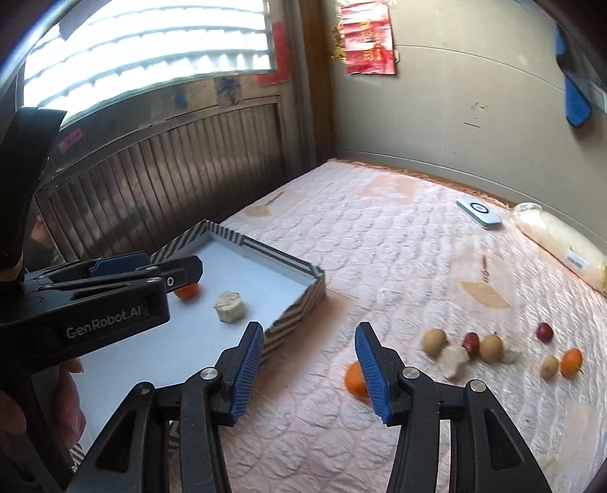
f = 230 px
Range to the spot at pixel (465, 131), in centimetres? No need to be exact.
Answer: 47 centimetres
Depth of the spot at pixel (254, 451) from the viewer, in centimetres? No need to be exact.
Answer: 14 centimetres
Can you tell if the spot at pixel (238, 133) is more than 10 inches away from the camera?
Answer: Yep
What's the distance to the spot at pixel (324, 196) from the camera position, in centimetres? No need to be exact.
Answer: 43 centimetres
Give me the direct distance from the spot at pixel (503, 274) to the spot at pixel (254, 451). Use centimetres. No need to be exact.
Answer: 36 centimetres
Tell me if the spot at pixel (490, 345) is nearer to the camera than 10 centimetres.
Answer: Nope
